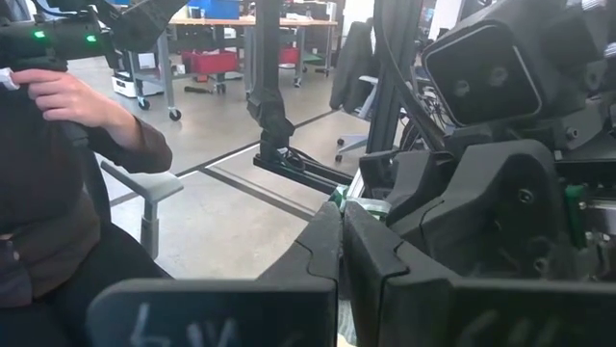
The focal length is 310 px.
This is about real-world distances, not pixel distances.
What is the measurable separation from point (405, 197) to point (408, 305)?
0.297 feet

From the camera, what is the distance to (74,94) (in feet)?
1.453

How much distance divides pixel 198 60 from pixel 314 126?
156.9cm

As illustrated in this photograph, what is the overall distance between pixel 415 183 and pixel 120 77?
159.00 inches

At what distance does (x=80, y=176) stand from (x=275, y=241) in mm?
1156

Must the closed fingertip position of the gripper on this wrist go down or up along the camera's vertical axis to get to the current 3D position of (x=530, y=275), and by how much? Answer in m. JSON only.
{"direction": "down", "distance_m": 0.019}

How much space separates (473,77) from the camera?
15.0 centimetres

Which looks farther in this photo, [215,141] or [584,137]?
[215,141]

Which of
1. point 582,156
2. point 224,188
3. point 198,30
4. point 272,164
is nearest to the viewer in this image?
point 582,156

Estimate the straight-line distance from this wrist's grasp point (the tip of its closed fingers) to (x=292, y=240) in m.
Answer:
1.641

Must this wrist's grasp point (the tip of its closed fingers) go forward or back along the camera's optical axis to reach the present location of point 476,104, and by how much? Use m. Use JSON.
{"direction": "forward", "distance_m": 0.048}

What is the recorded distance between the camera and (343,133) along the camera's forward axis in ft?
10.769

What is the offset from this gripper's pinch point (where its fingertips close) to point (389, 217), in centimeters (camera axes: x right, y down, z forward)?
(2.3, 0.0, 1.8)

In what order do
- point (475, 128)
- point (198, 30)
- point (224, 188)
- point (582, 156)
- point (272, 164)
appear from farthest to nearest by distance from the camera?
1. point (198, 30)
2. point (224, 188)
3. point (272, 164)
4. point (475, 128)
5. point (582, 156)

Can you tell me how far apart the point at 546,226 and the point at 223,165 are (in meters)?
2.469

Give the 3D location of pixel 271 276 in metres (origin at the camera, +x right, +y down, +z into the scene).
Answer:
(-0.007, 0.020, 0.060)

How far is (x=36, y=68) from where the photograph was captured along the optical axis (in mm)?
408

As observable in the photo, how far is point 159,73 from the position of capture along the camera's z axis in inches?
136.76

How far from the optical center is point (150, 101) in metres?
3.720

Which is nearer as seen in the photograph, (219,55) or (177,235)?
(177,235)

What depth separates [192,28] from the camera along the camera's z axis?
3.481m

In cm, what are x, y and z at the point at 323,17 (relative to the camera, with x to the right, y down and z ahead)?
(29.4, -251.6, 506.6)

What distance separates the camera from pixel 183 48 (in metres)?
3.489

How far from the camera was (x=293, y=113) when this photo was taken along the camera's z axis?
12.226 ft

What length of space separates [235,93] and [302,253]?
4.597 m

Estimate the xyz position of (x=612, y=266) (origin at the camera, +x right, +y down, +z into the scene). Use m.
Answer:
(0.114, 0.035, 0.115)

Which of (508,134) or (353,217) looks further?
(508,134)
